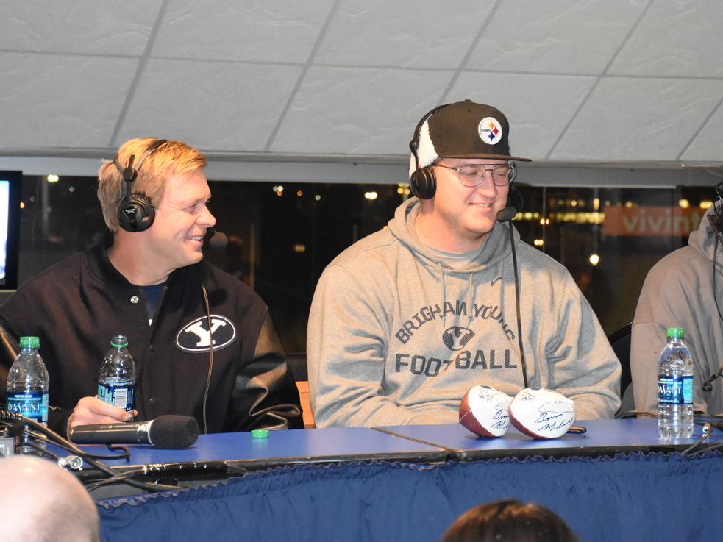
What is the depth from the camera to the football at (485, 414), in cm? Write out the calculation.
Opposite edges: (459, 411), (508, 411)
True size across the line of sight: about 9.2 cm
Size in the image = 508 - 459 = 49 px
Focal length: about 2110 px
Distance from the camera = focal length * true size / size in the image = 2110 * 9.2 / 49 = 396.2 cm
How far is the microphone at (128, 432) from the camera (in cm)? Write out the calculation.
Opposite edges: (71, 431), (198, 431)
True size across the line of sight: about 22.3 cm
Size in the image = 198 - 71 = 127 px
Distance from the camera = focal length * true size / size in the image = 2110 * 22.3 / 127 = 370.5 cm
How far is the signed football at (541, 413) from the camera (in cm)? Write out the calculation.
Opposite edges: (508, 413), (575, 413)
True size across the line of sight: about 12.3 cm
Size in the image = 575 - 508 = 67 px
Distance from the camera = focal length * true size / size in the image = 2110 * 12.3 / 67 = 387.4 cm
